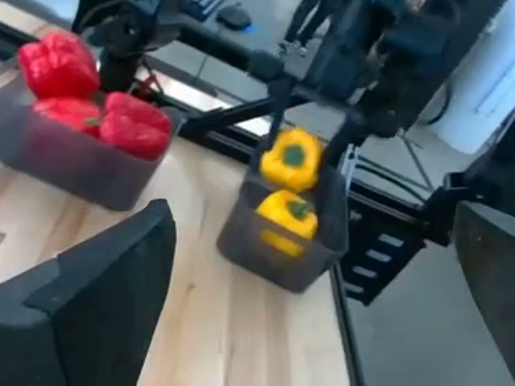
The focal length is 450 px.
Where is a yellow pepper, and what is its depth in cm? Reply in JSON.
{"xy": [290, 160], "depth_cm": 55.9}
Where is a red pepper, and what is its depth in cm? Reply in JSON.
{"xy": [57, 62], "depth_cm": 48.0}
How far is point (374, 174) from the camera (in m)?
0.893
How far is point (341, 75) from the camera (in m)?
0.485
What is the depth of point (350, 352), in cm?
49.9
